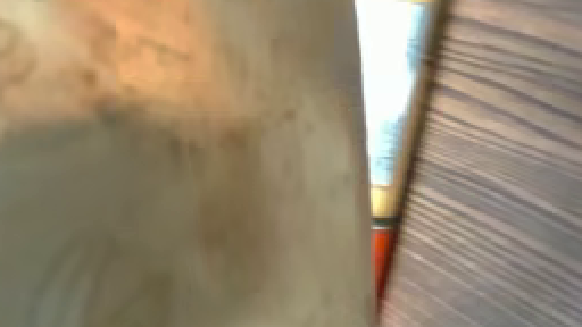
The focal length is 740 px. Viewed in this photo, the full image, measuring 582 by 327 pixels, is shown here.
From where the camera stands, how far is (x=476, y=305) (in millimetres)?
325

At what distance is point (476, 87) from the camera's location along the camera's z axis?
319 mm

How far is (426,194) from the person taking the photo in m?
0.341

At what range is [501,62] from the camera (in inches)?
12.17

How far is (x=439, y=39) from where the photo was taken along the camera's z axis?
32.5 centimetres

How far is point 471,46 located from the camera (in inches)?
12.59

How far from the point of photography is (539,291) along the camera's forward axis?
303 mm

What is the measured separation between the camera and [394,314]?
359mm

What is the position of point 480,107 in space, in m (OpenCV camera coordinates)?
(0.077, -0.024, 0.318)

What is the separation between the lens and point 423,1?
1.029 ft
